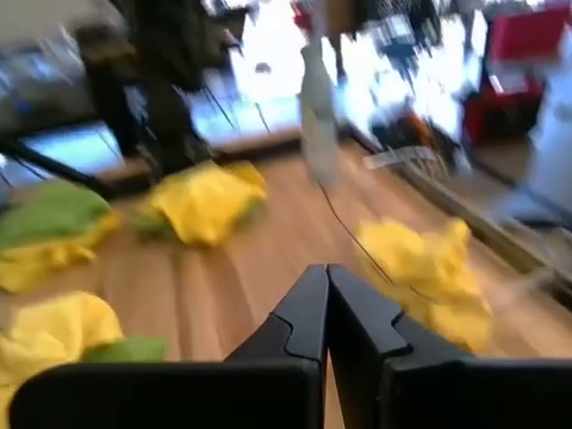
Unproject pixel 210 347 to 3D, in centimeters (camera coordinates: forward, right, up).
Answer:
(43.0, -8.4, -14.8)

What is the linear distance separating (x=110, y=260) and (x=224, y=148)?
0.353 meters

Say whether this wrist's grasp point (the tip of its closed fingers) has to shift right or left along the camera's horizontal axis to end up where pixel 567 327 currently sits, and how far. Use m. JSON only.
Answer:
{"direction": "right", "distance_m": 0.281}

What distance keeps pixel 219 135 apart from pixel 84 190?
1.218 ft

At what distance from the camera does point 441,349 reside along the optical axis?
0.061m

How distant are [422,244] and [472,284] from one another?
6.4 cm

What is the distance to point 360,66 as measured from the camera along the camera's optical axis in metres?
3.462

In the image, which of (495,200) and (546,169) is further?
(546,169)

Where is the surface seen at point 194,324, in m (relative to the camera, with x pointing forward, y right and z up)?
(0.459, -0.108, -0.131)

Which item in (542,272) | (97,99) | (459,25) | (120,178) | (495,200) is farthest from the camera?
(459,25)

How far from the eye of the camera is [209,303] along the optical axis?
0.487m

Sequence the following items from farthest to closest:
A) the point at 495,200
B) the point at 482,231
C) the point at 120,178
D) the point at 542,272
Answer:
1. the point at 495,200
2. the point at 120,178
3. the point at 482,231
4. the point at 542,272

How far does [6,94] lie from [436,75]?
3275 mm

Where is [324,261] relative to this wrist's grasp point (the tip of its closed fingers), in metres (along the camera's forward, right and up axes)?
(0.417, 0.040, -0.045)

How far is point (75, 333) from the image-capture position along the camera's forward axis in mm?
405

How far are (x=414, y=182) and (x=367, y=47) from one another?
3.106 meters

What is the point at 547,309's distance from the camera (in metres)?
0.415

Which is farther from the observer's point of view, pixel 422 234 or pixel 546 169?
pixel 546 169

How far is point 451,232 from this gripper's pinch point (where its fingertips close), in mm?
339

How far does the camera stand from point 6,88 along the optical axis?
129.9 centimetres

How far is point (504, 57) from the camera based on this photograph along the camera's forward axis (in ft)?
11.366

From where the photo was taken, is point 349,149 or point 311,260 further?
point 349,149

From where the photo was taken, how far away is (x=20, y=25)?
2.808 meters

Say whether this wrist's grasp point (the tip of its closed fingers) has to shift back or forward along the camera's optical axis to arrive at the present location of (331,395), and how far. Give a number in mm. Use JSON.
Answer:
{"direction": "forward", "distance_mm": 257}

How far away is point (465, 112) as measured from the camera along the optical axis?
8.769ft

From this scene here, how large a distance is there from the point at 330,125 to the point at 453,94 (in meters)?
2.962

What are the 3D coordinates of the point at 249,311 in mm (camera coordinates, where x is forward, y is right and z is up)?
(467, -43, -117)
